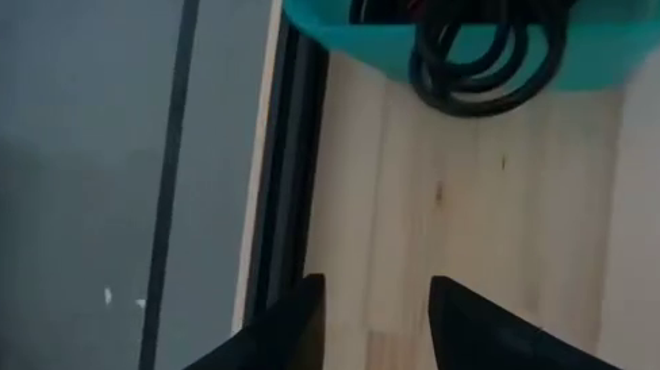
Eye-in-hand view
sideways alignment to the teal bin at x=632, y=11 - 92 millimetres right
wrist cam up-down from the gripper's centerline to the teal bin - 74 millimetres up
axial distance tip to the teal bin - 75 millimetres
